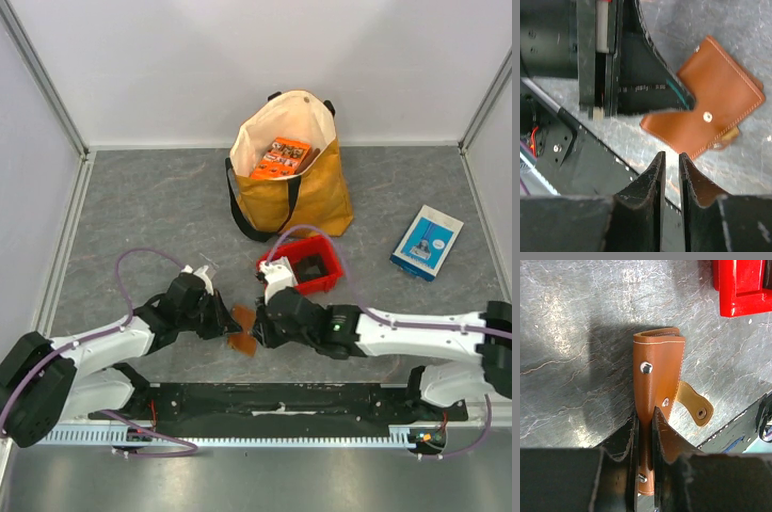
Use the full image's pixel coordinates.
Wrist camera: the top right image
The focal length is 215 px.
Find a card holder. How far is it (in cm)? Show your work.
Pixel: (714, 107)
Opposite edges: (672, 148), (739, 63)
Size in pixels = √((739 - 672)² + (148 - 63)²) = 108 px
True size ≈ 10.6 cm
Distance from the camera = focal length × true size / size in pixels = 215 × 10.6 / 108 = 21.1 cm
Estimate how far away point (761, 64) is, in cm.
20.4
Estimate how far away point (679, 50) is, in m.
0.236
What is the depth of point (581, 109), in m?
0.143
